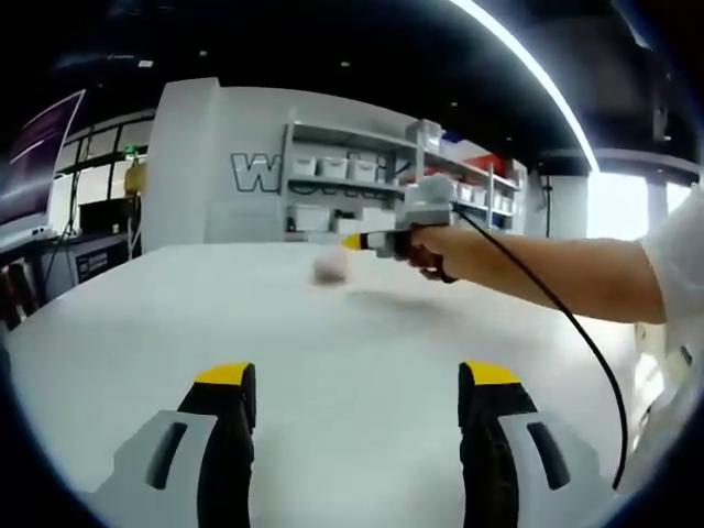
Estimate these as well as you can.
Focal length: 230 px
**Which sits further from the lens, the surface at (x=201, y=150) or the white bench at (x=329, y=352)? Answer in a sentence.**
When the white bench at (x=329, y=352) and the surface at (x=201, y=150) are compared by camera distance, the farther is the surface at (x=201, y=150).

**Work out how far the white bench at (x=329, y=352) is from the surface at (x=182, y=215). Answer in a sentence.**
Measured in 3D, the distance from the white bench at (x=329, y=352) to the surface at (x=182, y=215) is 274.1 cm.

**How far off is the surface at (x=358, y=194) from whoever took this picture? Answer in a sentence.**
From the lens, the surface at (x=358, y=194) is about 317.9 cm away.

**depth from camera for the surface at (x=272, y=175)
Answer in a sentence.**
The picture puts the surface at (x=272, y=175) at a depth of 258.9 cm.

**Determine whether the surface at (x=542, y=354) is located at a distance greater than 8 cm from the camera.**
Yep.

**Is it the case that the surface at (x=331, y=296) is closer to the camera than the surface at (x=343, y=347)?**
Nope.

